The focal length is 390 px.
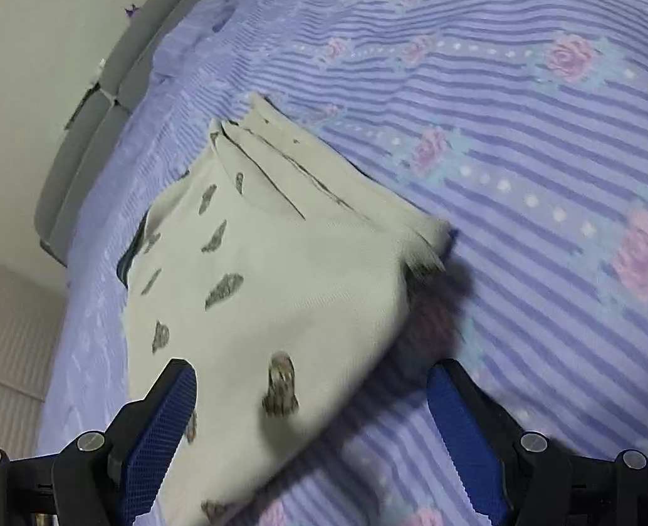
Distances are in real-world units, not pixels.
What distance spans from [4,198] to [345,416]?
2.586m

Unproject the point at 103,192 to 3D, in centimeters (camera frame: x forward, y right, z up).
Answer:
(137.4, -89.9, 28.6)

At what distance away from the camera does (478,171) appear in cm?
10.7

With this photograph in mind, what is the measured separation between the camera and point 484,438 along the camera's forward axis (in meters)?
0.068

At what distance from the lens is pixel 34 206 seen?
72.82 inches

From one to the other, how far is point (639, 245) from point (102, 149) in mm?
2000

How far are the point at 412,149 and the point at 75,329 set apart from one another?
2.281 ft

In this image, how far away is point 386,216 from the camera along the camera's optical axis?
0.122 metres

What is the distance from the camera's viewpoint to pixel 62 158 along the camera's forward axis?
64.63 inches

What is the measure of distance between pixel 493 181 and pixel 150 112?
1.397m

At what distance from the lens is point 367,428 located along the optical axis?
10.7 centimetres

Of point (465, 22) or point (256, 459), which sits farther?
point (465, 22)

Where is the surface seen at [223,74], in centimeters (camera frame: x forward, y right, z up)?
(42.0, -12.1, 22.9)

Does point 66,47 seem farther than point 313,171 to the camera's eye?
Yes

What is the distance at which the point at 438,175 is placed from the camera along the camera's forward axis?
0.119 metres

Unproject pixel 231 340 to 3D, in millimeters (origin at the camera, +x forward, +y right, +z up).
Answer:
(141, -35, -29)

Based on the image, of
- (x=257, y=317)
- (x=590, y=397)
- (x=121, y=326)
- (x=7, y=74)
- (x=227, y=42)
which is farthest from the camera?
(x=7, y=74)

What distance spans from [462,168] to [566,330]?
2.37 inches

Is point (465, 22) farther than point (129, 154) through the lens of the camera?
No

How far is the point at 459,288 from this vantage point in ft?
0.332

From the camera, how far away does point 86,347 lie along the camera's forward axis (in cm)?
40.4

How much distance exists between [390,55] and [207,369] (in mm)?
167

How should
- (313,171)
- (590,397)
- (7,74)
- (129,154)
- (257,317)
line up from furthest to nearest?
(7,74) → (129,154) → (313,171) → (257,317) → (590,397)
